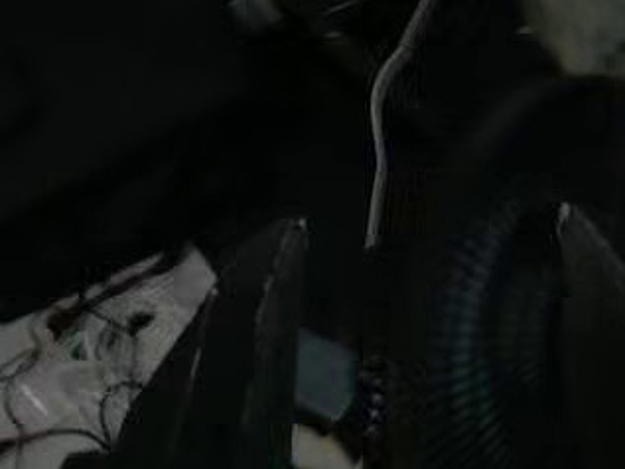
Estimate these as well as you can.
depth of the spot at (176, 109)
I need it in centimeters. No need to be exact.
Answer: 96 cm, roughly.
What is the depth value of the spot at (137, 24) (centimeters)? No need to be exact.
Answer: I'd estimate 92 cm.
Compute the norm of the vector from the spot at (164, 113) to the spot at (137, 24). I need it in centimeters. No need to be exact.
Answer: My estimate is 11 cm.
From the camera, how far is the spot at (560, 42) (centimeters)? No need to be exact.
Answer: I'd estimate 71 cm.
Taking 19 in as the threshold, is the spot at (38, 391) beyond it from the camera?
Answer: yes
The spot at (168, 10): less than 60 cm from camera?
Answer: no
